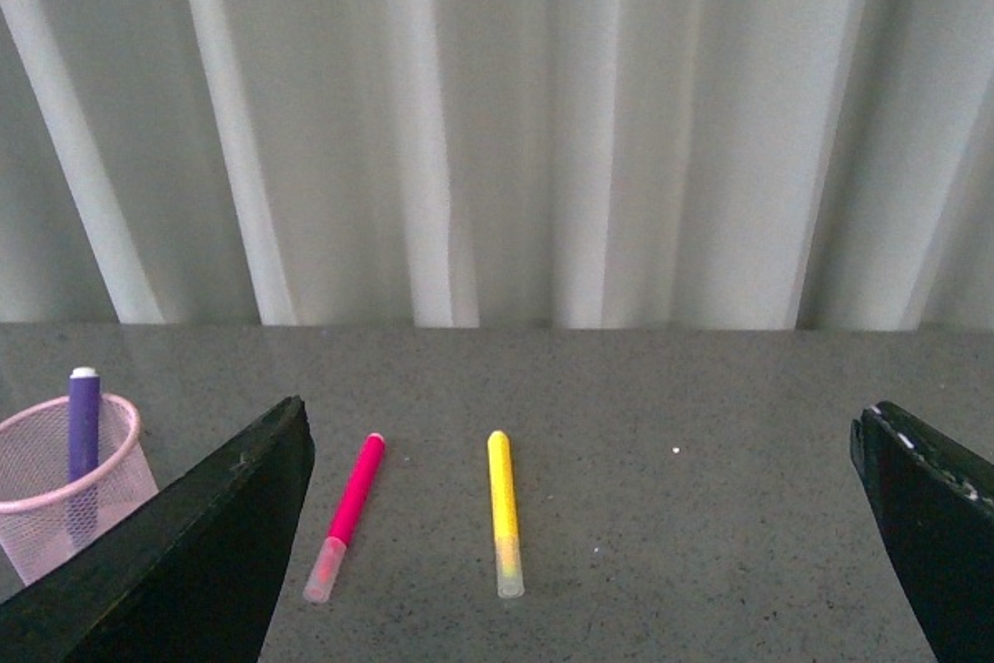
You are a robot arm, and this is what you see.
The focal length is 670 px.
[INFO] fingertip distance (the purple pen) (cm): 38
